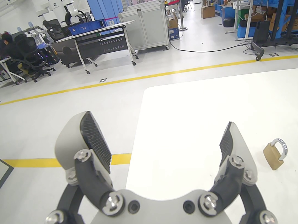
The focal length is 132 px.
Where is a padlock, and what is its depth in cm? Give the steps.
Pixel: (275, 156)
Edges: (269, 142), (283, 162)
Size in the image = √((283 − 269)² + (162 − 142)²) = 24 px
Real size ≈ 4.2 cm
Distance = focal length × real size / size in the image = 132 × 4.2 / 24 = 23.1 cm
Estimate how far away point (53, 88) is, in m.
2.56
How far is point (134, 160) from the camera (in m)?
0.32
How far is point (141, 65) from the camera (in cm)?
260.2
